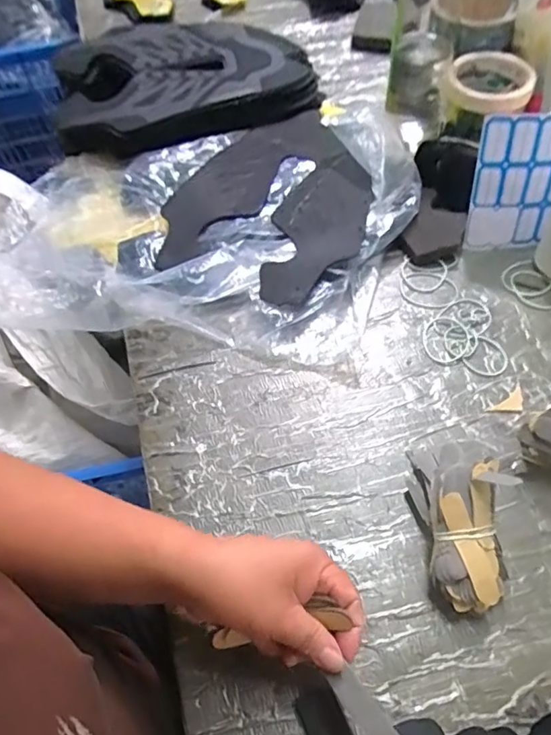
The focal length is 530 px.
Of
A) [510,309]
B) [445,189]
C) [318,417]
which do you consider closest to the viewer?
[318,417]

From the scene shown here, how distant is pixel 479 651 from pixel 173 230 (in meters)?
0.50

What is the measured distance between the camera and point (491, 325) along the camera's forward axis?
52.7cm

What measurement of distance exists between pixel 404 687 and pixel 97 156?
67.4cm

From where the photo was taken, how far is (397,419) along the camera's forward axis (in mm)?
468

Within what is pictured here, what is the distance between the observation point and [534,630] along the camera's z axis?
0.34 meters

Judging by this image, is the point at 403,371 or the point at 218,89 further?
the point at 218,89

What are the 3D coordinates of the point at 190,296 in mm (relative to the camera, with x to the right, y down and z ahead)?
(-79, -59, 537)

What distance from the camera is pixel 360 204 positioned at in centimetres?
59.6

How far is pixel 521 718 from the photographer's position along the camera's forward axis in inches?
11.91

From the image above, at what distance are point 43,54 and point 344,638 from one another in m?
1.44

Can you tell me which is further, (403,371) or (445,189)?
(445,189)

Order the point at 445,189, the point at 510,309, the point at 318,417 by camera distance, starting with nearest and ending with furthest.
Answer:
the point at 318,417 → the point at 510,309 → the point at 445,189

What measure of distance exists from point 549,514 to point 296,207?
1.326 feet

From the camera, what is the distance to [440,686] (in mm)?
320

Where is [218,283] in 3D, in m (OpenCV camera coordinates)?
(-0.053, -0.073, 0.549)

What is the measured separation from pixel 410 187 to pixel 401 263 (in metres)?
0.08

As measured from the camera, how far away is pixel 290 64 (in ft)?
2.42

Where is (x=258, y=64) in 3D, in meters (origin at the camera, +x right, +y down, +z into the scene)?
(-0.015, -0.334, 0.712)

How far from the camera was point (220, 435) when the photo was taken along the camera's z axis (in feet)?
1.54

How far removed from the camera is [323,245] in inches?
22.48

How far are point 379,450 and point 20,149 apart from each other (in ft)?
4.53

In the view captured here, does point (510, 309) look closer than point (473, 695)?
No
